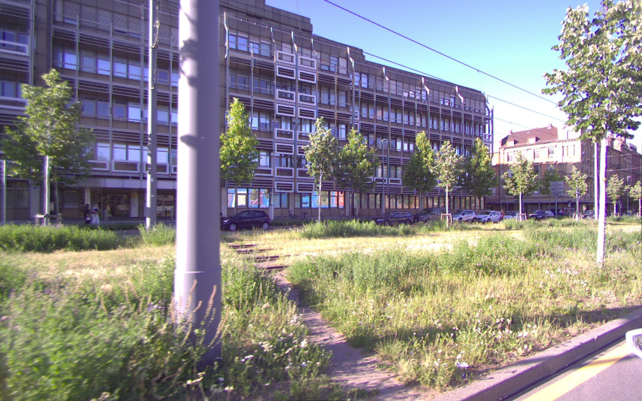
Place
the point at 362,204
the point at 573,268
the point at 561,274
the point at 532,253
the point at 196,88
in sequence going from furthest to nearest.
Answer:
the point at 362,204
the point at 532,253
the point at 573,268
the point at 561,274
the point at 196,88

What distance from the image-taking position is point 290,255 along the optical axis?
824 centimetres

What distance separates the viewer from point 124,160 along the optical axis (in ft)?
105

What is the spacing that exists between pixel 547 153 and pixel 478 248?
82510mm

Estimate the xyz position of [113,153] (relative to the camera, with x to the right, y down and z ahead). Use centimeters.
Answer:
(-2018, -456, 3166)

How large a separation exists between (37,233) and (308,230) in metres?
9.16

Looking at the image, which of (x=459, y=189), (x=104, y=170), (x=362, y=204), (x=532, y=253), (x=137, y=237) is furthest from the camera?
(x=459, y=189)

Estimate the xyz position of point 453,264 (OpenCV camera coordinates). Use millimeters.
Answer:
(2445, 1117, 6207)

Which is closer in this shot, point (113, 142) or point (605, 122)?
point (605, 122)

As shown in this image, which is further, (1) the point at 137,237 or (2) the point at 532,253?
(1) the point at 137,237

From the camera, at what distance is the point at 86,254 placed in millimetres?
7919

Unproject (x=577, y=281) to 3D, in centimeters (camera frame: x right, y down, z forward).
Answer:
(437, 129, 566)

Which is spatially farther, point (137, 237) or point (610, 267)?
point (137, 237)

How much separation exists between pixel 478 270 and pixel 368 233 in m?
9.03

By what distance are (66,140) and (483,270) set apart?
13.6 m

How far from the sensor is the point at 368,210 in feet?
150

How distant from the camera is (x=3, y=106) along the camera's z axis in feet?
82.1

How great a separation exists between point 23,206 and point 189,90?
108 feet

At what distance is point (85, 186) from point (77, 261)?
2420 centimetres

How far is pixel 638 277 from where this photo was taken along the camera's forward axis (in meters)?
6.05

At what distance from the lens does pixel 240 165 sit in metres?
28.0

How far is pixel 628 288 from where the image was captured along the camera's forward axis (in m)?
5.28

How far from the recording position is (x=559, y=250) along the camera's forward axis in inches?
369
